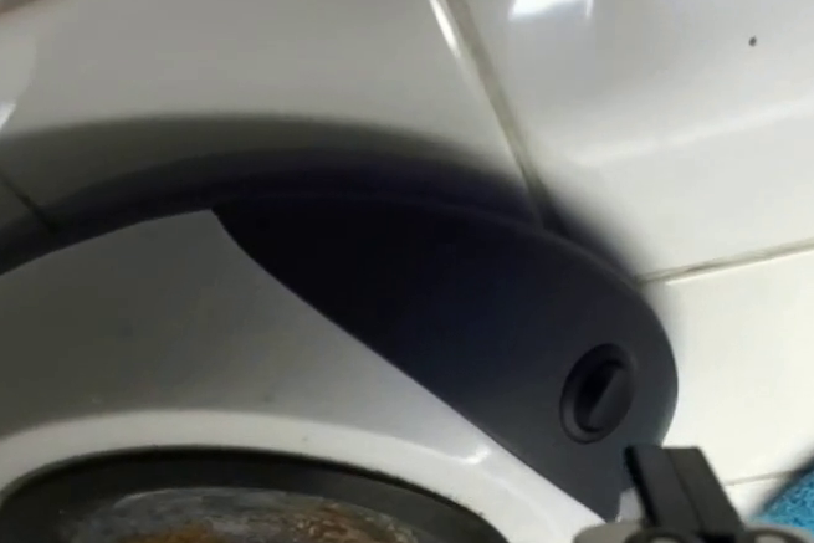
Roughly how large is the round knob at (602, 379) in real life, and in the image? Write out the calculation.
Real size ≈ 2.4 cm
Endpoints: (584, 442), (612, 345)
Size in the image = √((612 - 584)² + (442 - 345)²) = 101 px
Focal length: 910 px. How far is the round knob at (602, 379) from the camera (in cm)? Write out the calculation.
Depth = focal length × real size / size in the image = 910 × 2.4 / 101 = 21.6 cm
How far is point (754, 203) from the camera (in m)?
0.206
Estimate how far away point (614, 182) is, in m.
0.201
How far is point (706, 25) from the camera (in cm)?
16.8
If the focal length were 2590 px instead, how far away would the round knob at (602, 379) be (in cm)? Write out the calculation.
Depth = focal length × real size / size in the image = 2590 × 2.4 / 101 = 61.5 cm
